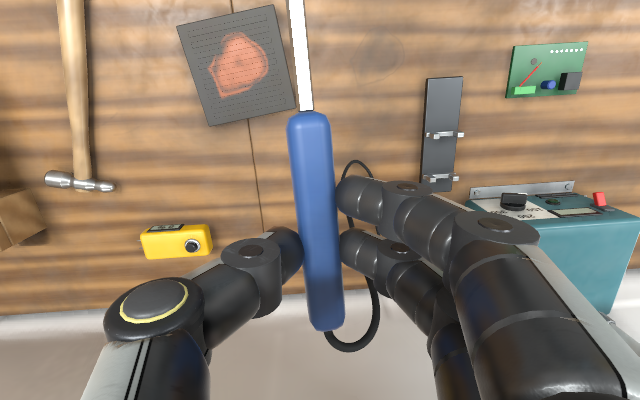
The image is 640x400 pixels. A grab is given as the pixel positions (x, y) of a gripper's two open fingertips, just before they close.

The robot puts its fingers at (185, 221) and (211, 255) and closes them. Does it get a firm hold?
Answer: Yes

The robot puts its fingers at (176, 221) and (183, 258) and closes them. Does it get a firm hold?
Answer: Yes

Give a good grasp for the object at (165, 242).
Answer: [[173, 220], [183, 257]]

